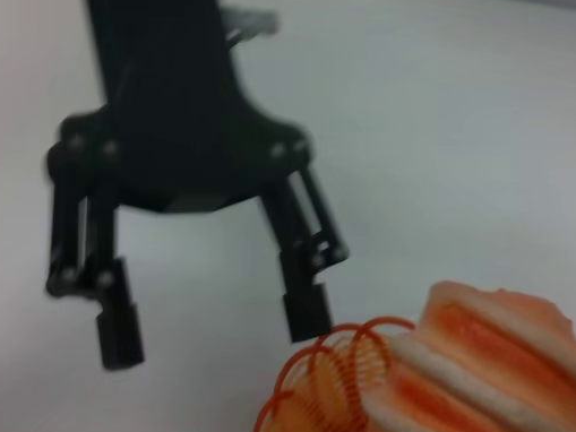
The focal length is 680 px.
Where along the depth axis is pixel 188,190, counting from the camera in centimeters? -> That's 21.6 cm.
Pixel 14,213 vs pixel 50,18: is the first one farther from the camera? -> no
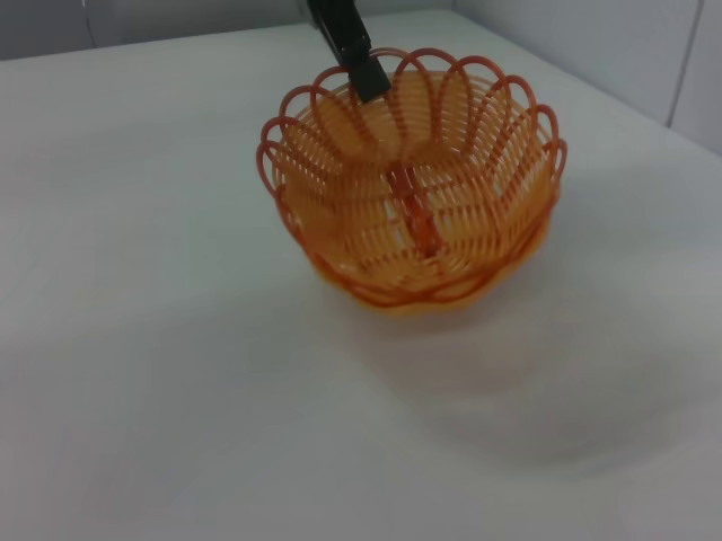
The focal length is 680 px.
Where along the depth axis is pixel 332,158, counting from the camera in centimeters? -> That's 39.5 cm.
Pixel 1,466 vs pixel 395,168: is the first one farther from the camera? -> no
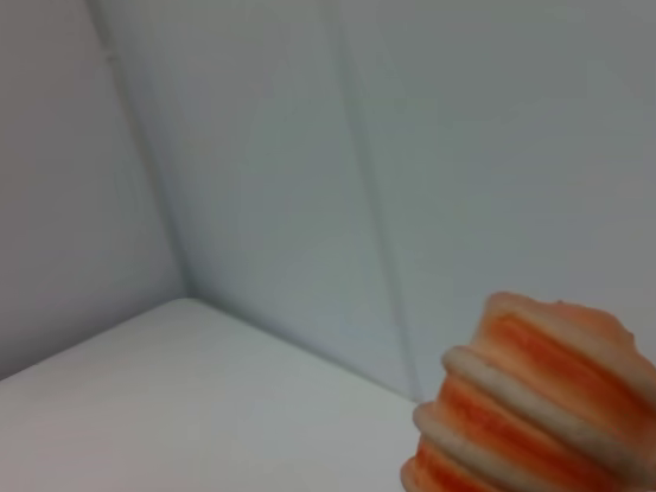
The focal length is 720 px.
Where along the depth axis is pixel 367,24, counting from the camera in centimeters? -> That's 42.8 cm.
Pixel 69,43 vs pixel 521,64: is the first one farther from the camera? -> yes
